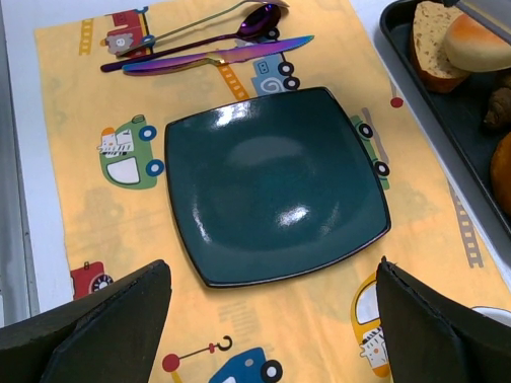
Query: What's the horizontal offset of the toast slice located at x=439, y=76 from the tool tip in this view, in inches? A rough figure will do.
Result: Something like 6 in right.
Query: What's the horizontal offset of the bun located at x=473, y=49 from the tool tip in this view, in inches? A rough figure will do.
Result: Something like 7 in right.
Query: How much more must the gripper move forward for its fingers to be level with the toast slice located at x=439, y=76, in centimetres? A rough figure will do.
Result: 30 cm.
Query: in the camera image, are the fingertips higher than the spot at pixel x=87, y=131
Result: No.
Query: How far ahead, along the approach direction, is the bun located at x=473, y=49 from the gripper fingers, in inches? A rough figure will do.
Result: Roughly 11 in.
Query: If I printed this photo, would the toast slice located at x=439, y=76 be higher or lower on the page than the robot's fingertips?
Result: In the photo, the toast slice located at x=439, y=76 appears higher than the robot's fingertips.
